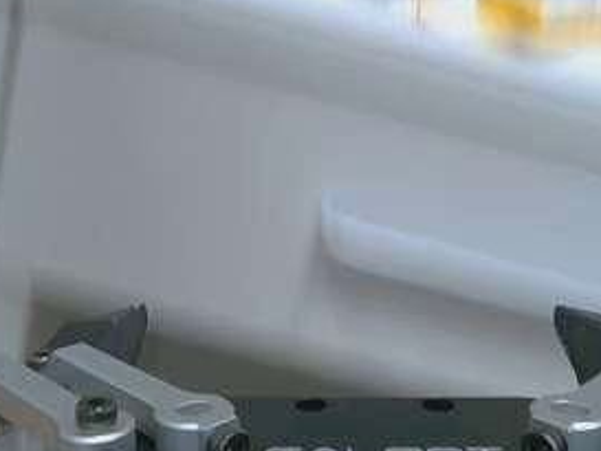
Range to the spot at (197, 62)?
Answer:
~0.347 meters
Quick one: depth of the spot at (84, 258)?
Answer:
~0.387 meters
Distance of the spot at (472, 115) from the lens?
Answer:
~0.344 meters
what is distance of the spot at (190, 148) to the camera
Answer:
~0.361 meters
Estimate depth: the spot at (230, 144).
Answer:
~0.359 meters
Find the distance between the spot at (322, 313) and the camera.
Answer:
~0.386 meters
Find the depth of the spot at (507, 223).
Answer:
~0.361 meters
